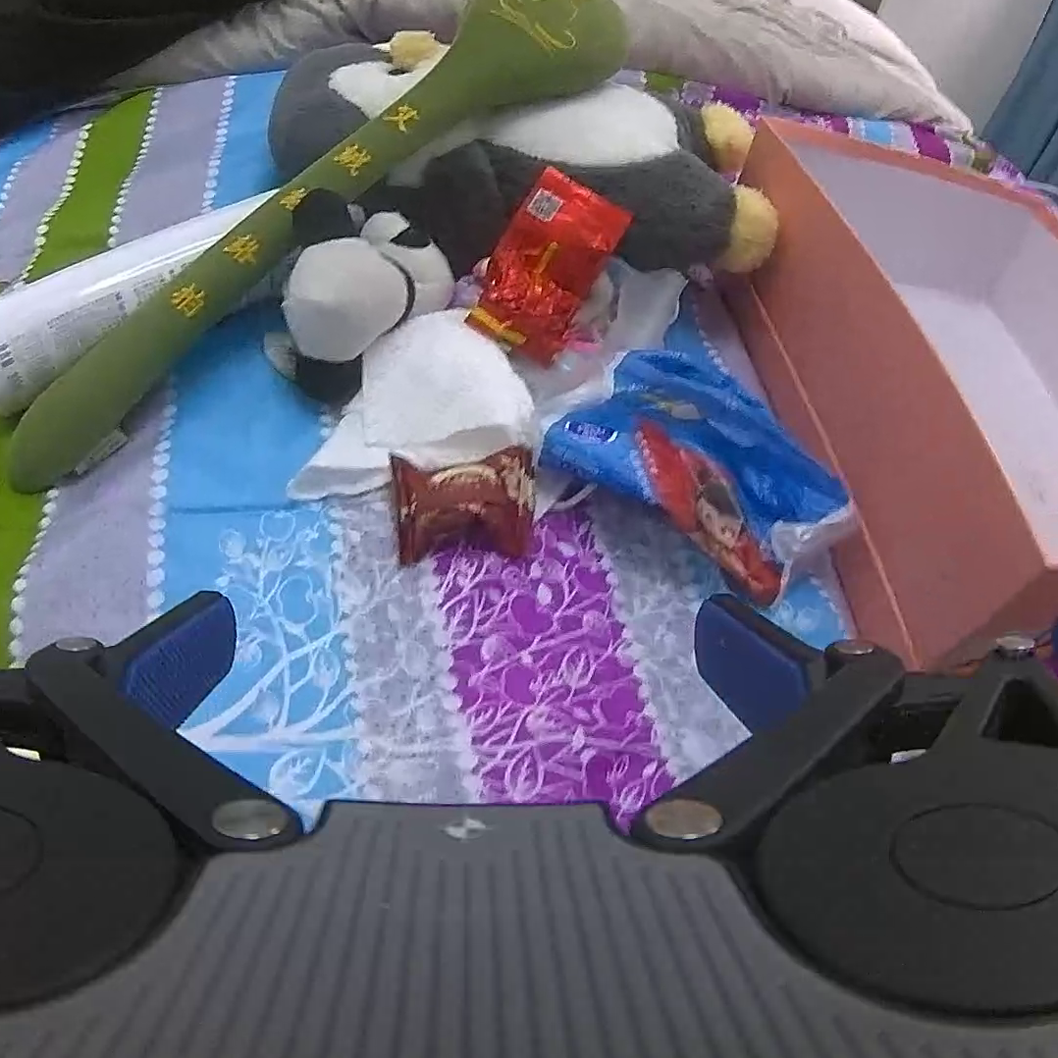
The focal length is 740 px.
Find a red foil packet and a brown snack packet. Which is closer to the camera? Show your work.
Red foil packet: at (544, 259), depth: about 39.3 cm
Brown snack packet: at (459, 495), depth: about 31.4 cm
Depths: 31.4 < 39.3
Closer: brown snack packet
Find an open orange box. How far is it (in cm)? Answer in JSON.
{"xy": [891, 403], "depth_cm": 30.7}
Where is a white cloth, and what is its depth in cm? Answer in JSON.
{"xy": [440, 394], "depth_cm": 35.1}
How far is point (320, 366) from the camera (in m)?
0.35
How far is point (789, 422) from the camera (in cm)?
39.7
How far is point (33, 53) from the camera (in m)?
0.44
